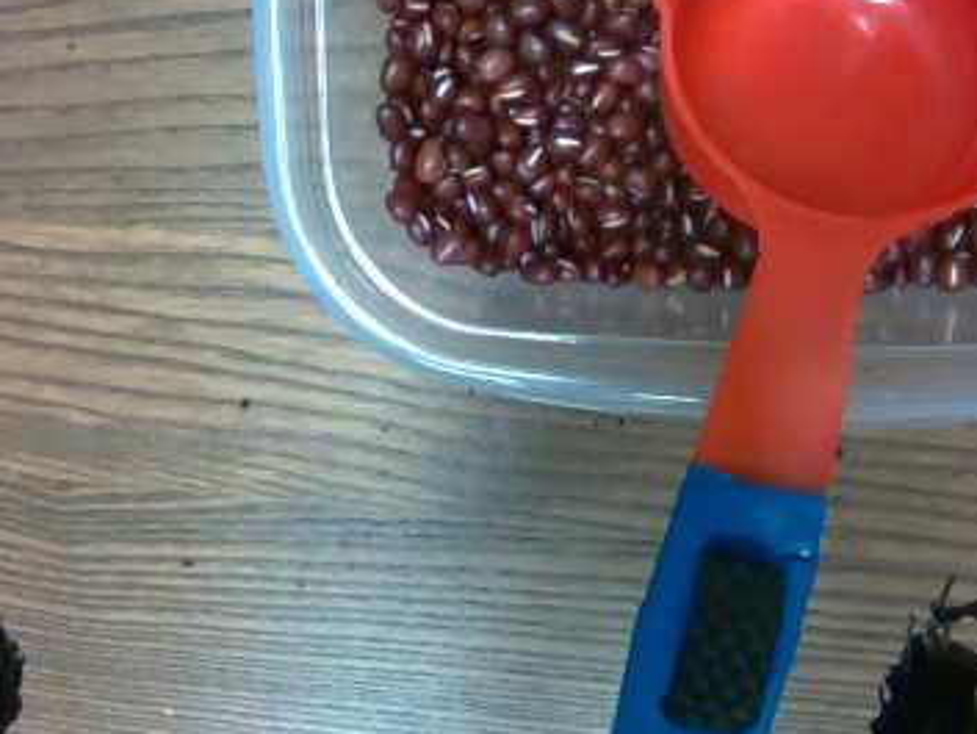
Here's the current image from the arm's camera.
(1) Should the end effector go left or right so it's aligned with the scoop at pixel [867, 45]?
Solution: Right
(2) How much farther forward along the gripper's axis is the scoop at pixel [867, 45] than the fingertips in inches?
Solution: 3.7 inches
